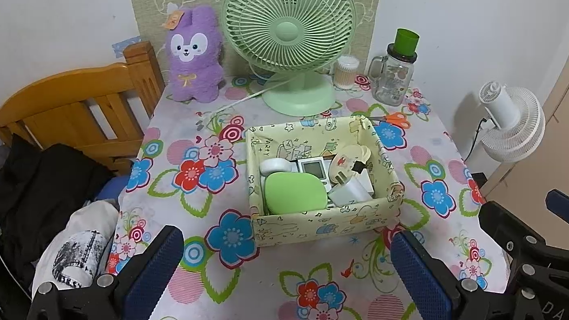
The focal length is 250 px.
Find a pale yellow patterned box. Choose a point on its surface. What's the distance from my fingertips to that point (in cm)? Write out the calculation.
Where the fingertips would meet: at (285, 221), depth ≈ 13.1 cm
Pale yellow patterned box: at (315, 138), depth ≈ 39.6 cm
Ahead = object depth - fingertip depth = 39.6 - 13.1 = 26.5 cm
Right of the fingertips ≈ 4.8 cm
Down from the fingertips ≈ -6.4 cm
Total distance = sqrt(ahead^2 + right^2 + down^2) = sqrt(26.5^2 + 4.8^2 + (-6.4)^2) = 27.7 cm
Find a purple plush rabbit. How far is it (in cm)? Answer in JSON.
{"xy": [193, 42], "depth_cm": 47.1}
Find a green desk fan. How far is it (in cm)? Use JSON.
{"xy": [288, 13], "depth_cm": 32.1}
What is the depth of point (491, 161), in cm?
111.2
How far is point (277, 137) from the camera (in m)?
0.38
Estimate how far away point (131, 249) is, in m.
0.33
